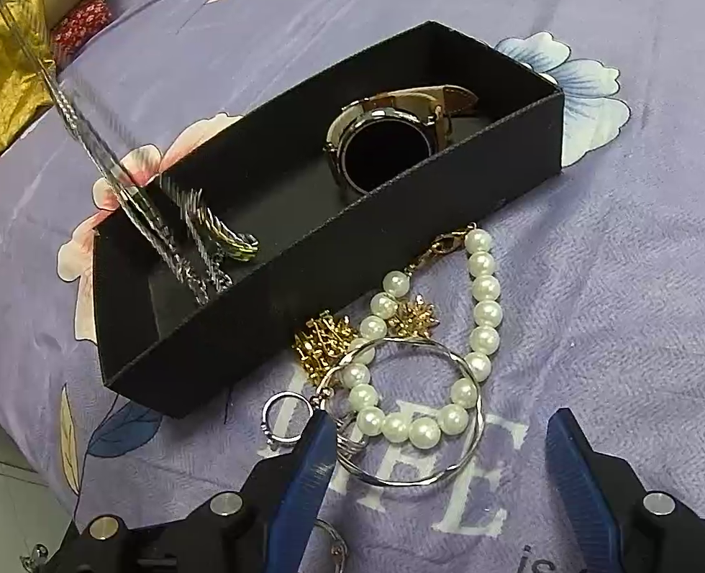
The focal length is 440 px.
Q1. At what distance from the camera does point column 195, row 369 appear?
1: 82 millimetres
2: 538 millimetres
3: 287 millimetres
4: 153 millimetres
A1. 4: 153 millimetres

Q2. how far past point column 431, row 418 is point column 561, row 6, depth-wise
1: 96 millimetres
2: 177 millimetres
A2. 1: 96 millimetres

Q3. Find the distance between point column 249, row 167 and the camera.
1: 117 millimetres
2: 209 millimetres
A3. 2: 209 millimetres

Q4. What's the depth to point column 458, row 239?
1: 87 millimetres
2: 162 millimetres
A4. 2: 162 millimetres

